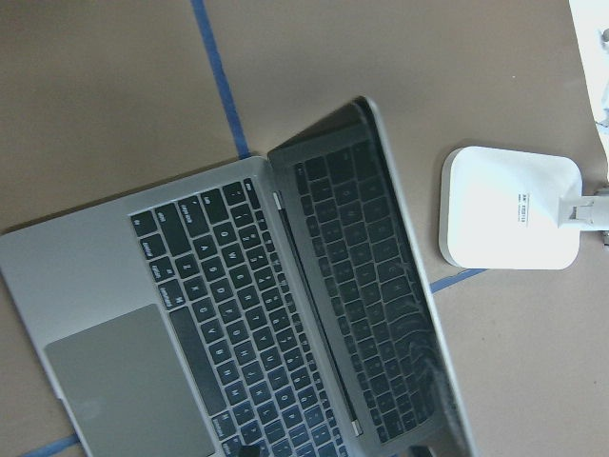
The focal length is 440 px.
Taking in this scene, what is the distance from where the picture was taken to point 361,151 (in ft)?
0.85

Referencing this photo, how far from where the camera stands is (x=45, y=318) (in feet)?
1.07

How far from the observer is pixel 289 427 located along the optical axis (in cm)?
38.7

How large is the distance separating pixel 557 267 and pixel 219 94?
387 millimetres

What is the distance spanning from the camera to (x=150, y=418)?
35.2 cm

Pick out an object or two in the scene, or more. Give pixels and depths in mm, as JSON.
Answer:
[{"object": "small sticker", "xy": [522, 204], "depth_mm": 448}, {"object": "smooth grey trackpad", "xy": [128, 381], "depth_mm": 346}]

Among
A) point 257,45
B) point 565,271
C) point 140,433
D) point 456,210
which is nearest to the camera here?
point 140,433

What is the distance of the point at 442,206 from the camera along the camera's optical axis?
43.3cm

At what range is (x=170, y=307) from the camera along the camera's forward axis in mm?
354

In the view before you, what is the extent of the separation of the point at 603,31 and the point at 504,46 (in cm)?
14.5

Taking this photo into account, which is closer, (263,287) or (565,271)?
(263,287)

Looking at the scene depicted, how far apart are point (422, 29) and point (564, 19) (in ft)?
0.61

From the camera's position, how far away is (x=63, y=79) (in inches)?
12.91

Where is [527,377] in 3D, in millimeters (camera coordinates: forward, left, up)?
(485, -244, -161)

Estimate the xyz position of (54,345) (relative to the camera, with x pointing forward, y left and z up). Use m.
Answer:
(0.328, 0.186, -0.085)

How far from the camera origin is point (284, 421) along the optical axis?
0.39 metres

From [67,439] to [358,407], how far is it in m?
0.24

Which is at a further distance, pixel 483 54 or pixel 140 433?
pixel 483 54
